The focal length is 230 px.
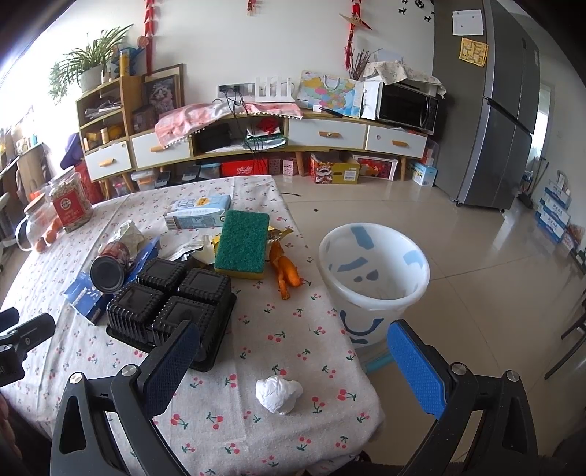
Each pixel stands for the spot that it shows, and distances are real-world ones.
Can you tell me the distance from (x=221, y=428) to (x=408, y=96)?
5.141 ft

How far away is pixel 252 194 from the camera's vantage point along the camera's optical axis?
45.4 centimetres

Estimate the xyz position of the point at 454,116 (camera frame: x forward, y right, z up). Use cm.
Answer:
(102.0, 108.5, 96.0)

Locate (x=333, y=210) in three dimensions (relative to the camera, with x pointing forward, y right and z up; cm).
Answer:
(104.4, 18.3, 22.6)

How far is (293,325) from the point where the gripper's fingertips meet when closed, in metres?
0.115

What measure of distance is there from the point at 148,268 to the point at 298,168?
1253 mm

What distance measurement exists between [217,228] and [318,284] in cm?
19.8

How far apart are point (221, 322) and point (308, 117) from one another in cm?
120.0

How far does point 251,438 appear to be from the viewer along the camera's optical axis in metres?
0.140

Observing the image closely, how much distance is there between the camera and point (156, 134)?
36.73 inches

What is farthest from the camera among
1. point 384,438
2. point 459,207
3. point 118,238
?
point 459,207

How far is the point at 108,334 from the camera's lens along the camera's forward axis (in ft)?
0.494

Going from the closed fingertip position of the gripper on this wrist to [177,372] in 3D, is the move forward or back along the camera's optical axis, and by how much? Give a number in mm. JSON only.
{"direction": "back", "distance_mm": 52}

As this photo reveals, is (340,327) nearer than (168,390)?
No

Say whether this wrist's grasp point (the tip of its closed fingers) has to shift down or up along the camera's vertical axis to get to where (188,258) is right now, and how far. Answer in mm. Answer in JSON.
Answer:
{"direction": "up", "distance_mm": 36}

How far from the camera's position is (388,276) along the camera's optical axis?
17.37 inches

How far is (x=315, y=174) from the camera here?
123.4cm

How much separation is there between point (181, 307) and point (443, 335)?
696 mm

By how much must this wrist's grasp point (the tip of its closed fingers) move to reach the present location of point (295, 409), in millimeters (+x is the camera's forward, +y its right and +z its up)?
(35, -1, -95)

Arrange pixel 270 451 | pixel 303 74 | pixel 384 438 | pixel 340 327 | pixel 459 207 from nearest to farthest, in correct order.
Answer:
pixel 270 451 < pixel 340 327 < pixel 384 438 < pixel 303 74 < pixel 459 207

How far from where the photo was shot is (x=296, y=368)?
0.199 metres

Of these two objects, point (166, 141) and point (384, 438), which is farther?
point (166, 141)

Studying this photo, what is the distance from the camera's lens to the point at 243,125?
1155 mm

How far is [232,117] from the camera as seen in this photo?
0.989m

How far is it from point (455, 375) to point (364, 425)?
14.3 cm

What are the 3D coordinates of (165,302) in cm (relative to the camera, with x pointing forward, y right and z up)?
(18.5, -12.1, -4.2)

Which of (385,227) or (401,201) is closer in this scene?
(385,227)
